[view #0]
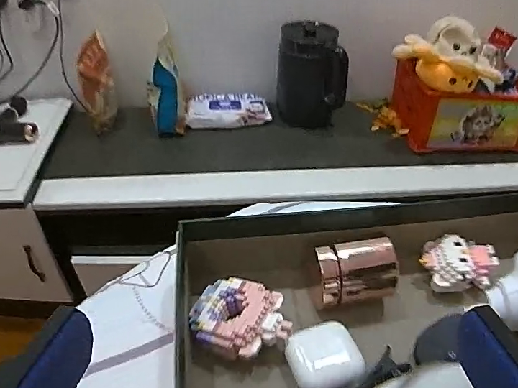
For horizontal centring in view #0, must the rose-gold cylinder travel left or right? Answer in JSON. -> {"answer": "left"}
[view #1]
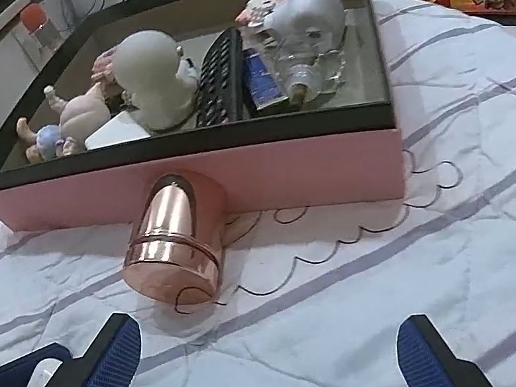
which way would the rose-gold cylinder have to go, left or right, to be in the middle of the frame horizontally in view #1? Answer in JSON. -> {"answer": "right"}
